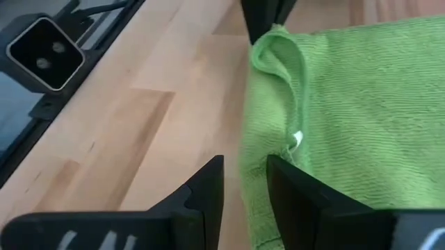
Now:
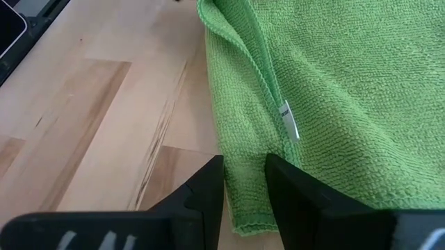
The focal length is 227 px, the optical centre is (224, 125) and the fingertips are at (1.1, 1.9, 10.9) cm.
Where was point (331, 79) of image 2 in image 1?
[366, 113]
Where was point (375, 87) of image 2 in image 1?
[412, 123]
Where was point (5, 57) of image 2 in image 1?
[66, 87]
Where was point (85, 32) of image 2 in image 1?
[133, 63]
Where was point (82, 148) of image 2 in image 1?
[130, 173]
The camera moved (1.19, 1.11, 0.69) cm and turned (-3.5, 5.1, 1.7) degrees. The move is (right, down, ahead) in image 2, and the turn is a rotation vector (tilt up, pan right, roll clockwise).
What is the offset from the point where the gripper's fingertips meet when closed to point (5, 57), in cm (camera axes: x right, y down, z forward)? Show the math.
In image 1: (66, 87)
Lens distortion: small
Corrected for the turn = (66, 87) rotated by (3.5, -5.1, -1.7) degrees = (30, 75)
Parallax in x = 30 - 5 = 25 px
Pixels from centre = 30 - 224 = -194 px
Depth = (focal length * move right - pixels from centre * move ahead) / parallax = (227 * 1.19 - (-194) * 0.69) / 25 = (270.13 - (-133.86)) / 25 = 403.99 / 25 = 16.2 cm
Right of the camera: about -15.9 cm
Down from the camera: about -4.9 cm
From the fingertips = (right, down, depth) - fingertips = (-15.9, -4.9, 16.2) - (1.1, 1.9, 10.9) = (-17.0, -6.8, 5.3) cm
Between the fingers? no
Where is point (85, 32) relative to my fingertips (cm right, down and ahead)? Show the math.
In image 1: (133, 63)
Lens distortion: small
Corrected for the turn = (133, 63) rotated by (3.5, -5.1, -1.7) degrees = (104, 48)
Parallax in x = 104 - 85 = 19 px
Pixels from centre = 104 - 224 = -120 px
Depth = (focal length * move right - pixels from centre * move ahead) / parallax = (227 * 1.19 - (-120) * 0.69) / 19 = (270.13 - (-82.8)) / 19 = 352.93 / 19 = 18.6 cm
Right of the camera = (x - centre x) * depth / focal length = (85 - 224) * 18.6 / 227 = -11.4 cm
Down from the camera = (y - centre y) * depth / focal length = (32 - 125) * 18.6 / 227 = -7.6 cm
From the fingertips = (right, down, depth) - fingertips = (-11.4, -7.6, 18.6) - (1.1, 1.9, 10.9) = (-12.5, -9.5, 7.7) cm
Between the fingers? no
